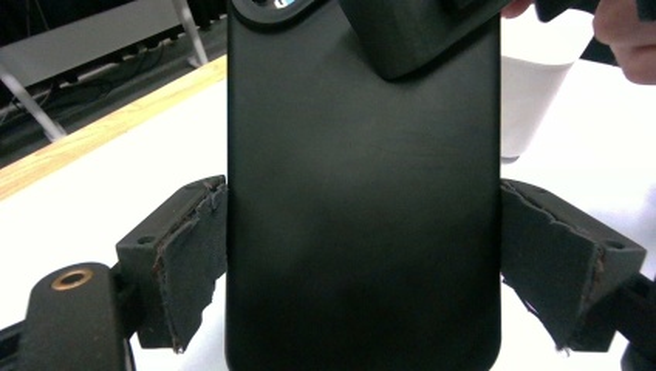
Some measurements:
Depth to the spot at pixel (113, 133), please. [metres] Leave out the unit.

0.408

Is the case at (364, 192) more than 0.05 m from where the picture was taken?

yes

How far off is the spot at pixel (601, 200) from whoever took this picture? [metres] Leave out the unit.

0.258

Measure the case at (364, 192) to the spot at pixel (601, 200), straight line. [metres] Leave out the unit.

0.267

